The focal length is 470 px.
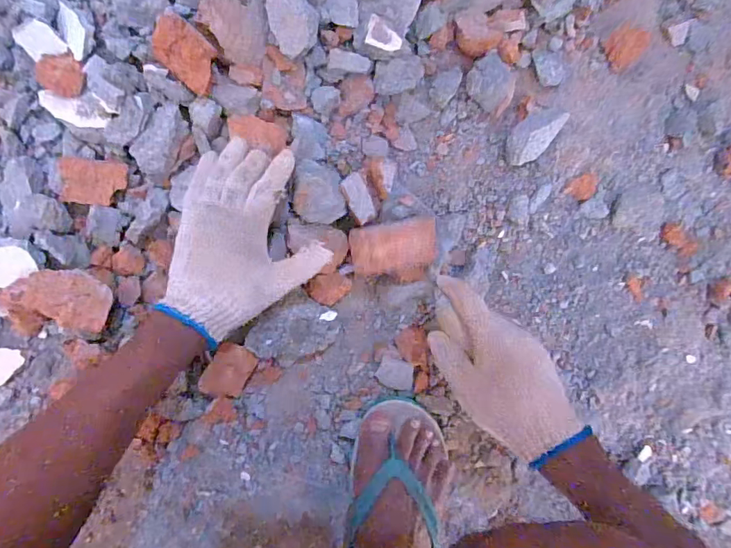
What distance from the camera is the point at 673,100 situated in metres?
0.576

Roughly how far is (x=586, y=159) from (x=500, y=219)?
132mm

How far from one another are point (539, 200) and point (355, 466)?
0.379 m

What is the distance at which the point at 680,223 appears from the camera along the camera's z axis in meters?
0.592

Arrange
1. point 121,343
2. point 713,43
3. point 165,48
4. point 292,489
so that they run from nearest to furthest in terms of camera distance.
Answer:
point 165,48
point 121,343
point 292,489
point 713,43

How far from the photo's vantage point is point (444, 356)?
45.1 centimetres

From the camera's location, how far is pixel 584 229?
590 mm

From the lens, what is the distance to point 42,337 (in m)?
0.461

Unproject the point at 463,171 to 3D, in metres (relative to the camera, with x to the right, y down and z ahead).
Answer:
(0.112, -0.118, 0.548)

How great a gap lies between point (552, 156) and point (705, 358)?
1.059 feet

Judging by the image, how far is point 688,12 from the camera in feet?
1.881

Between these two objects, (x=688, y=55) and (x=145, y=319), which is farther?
(x=688, y=55)

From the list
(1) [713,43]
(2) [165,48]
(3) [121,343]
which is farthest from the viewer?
(1) [713,43]

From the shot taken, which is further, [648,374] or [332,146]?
[648,374]

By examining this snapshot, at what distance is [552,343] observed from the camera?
57.9cm

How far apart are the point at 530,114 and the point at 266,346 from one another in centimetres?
39.0

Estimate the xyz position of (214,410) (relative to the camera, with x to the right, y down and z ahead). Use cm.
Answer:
(-15.9, 14.4, 49.4)

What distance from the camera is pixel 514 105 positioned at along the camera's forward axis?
0.539 meters

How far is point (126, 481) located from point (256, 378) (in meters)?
0.166

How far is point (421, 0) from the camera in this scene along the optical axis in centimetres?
47.2

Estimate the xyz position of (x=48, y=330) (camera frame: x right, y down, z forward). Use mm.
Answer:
(-316, 56, 463)

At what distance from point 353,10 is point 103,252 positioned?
335mm

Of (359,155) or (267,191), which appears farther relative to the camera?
(359,155)
